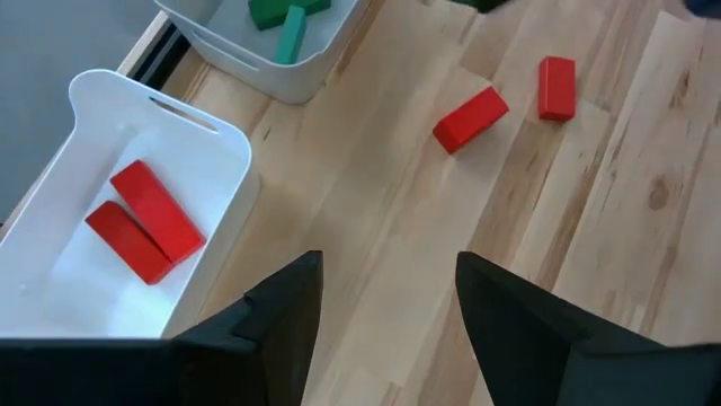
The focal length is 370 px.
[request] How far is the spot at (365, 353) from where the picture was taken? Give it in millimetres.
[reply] 306 millimeters
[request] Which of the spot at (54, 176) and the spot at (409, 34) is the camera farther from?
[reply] the spot at (409, 34)
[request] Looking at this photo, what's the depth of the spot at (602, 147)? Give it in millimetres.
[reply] 357 millimeters
